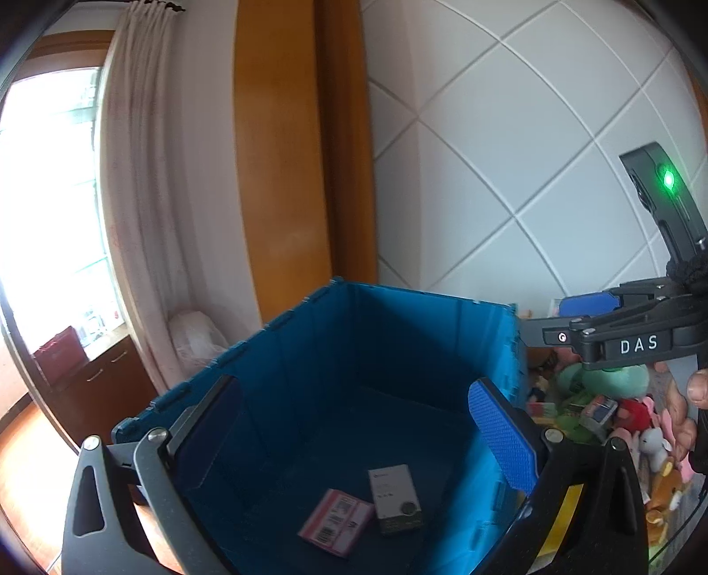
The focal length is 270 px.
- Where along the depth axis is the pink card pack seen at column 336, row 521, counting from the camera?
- Roughly 34.0 cm
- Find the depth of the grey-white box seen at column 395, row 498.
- Roughly 38.7 cm
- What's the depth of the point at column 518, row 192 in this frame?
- Roughly 66.2 cm
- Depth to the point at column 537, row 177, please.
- Roughly 61.8 cm
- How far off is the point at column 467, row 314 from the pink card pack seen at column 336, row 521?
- Roughly 46.4 cm
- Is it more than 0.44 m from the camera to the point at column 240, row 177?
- Yes
